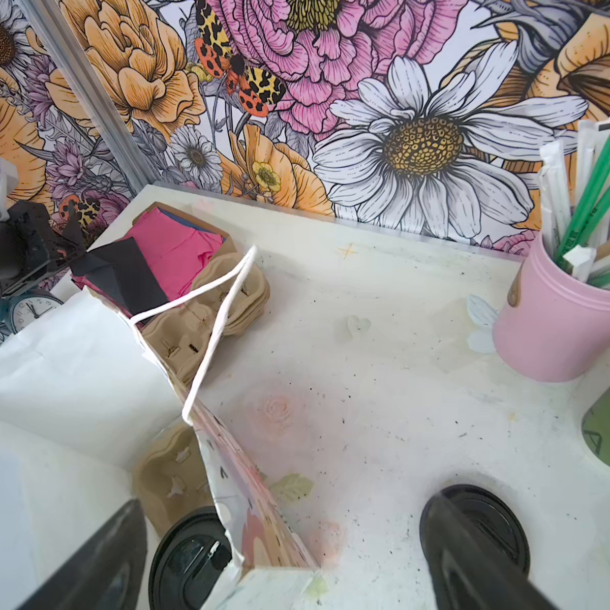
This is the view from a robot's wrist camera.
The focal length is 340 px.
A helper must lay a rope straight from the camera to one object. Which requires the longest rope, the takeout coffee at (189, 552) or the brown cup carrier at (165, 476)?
the brown cup carrier
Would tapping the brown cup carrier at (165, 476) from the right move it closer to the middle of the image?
no
